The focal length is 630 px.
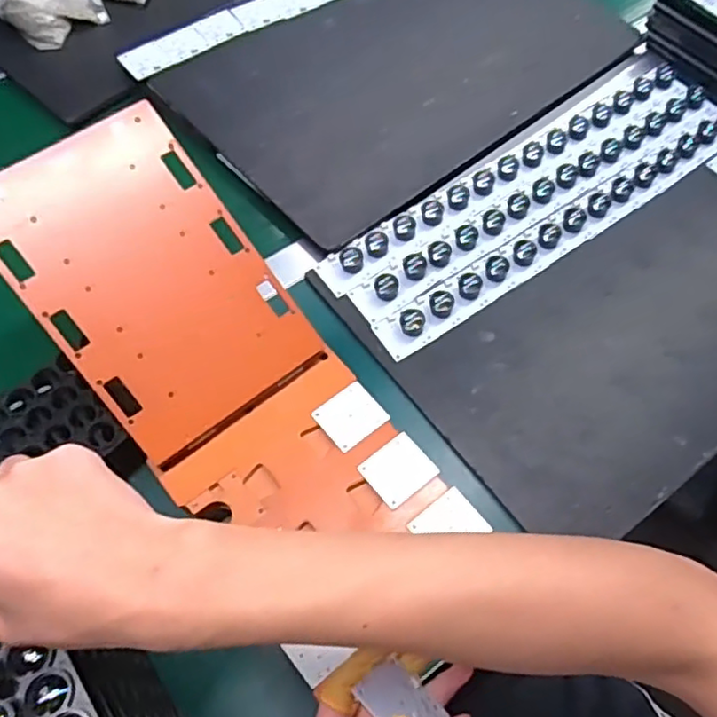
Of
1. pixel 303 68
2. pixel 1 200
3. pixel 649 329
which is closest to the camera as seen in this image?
pixel 1 200

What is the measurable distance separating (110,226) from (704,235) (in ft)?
1.77

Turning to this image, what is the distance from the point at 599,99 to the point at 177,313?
0.52 metres

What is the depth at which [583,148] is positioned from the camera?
663 mm

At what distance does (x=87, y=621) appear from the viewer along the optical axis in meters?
0.27

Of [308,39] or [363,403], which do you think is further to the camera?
[308,39]

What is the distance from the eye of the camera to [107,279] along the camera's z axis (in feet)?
1.62

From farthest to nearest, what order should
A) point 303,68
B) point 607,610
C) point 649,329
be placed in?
point 303,68
point 649,329
point 607,610

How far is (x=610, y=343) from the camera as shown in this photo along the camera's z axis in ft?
1.82

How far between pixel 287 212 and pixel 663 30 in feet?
1.59

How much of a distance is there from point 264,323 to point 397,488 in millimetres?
168

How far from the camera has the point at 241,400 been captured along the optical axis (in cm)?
50.2

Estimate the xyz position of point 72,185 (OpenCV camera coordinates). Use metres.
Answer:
(-0.207, -0.124, 0.495)

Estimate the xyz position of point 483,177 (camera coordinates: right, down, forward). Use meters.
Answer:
(0.129, -0.182, 0.645)

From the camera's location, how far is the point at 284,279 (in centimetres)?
61.3

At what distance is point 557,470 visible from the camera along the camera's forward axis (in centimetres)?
50.6

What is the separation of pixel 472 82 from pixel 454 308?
298mm

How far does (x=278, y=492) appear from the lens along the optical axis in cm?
48.0

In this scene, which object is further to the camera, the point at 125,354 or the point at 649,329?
the point at 649,329

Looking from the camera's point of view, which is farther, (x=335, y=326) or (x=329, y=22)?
(x=329, y=22)

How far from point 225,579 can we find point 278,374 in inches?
9.98

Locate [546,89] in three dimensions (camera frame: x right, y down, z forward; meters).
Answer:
(0.210, -0.295, 0.702)

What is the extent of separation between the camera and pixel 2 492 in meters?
0.29
